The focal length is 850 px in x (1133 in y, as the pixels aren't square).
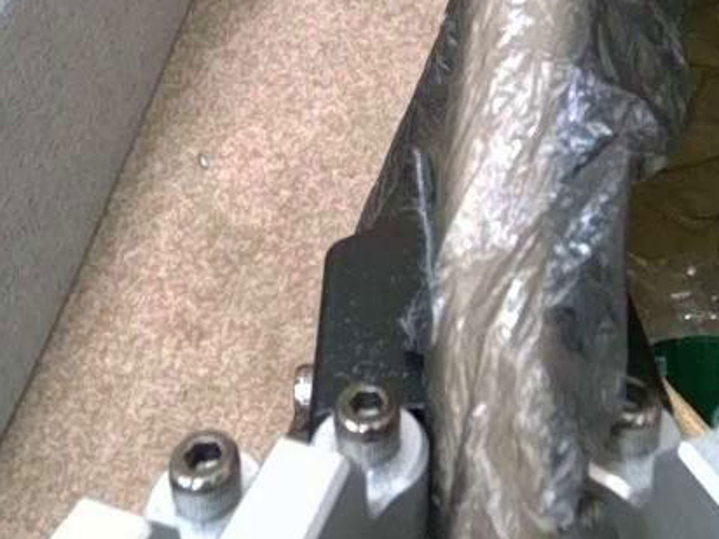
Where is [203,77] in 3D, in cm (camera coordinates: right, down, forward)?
(-12.2, -11.4, 66.5)

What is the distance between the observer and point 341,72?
65.3 centimetres

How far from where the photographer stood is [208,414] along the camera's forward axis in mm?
513

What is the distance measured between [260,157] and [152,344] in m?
0.133

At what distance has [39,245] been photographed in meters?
0.521

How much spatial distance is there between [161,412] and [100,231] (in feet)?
0.421

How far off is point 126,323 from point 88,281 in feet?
0.135

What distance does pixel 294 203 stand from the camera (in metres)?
0.590

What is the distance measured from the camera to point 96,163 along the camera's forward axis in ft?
1.905

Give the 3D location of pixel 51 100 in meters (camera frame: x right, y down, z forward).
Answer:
(-0.187, -0.078, 0.518)

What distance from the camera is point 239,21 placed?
69.4cm

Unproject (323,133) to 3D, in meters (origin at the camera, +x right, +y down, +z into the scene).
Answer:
(-0.026, -0.075, 0.621)

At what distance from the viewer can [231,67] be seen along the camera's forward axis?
26.27 inches

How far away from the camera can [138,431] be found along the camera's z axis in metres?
0.511

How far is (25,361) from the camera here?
52.4 centimetres
